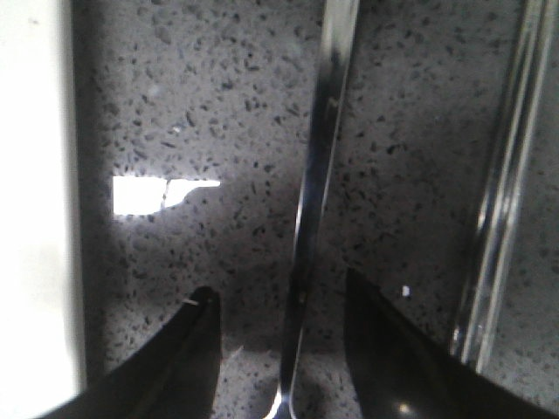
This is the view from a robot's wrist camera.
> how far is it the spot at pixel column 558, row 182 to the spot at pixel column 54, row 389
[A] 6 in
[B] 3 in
A
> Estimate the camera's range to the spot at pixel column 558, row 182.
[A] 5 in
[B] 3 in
A
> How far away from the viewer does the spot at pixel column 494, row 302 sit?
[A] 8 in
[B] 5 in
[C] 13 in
B
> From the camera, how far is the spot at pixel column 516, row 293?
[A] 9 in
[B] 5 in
B
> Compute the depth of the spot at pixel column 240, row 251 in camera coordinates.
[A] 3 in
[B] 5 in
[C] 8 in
B
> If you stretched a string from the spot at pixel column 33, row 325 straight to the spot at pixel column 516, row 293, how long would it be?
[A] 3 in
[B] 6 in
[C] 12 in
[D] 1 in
B
